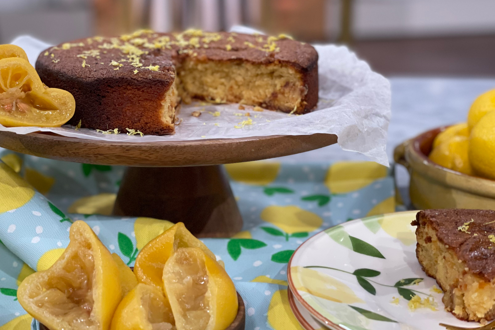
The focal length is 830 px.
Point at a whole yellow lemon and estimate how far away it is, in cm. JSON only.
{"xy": [494, 103], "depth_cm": 70.9}
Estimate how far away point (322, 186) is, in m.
0.83
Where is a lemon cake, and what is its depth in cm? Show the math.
Location: (177, 75)
Edges: (43, 80), (317, 70)
Apparent span = sqrt((317 - 43)^2 + (80 - 70)^2) = 274 px
Real span: about 25.4 cm
Distance from the camera = focal length * real span / apparent span = 830 * 25.4 / 274 = 76.9 cm
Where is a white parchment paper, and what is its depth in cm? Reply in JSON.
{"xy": [333, 110], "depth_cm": 67.9}
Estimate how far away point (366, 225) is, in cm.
63.7
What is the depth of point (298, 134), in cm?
62.4
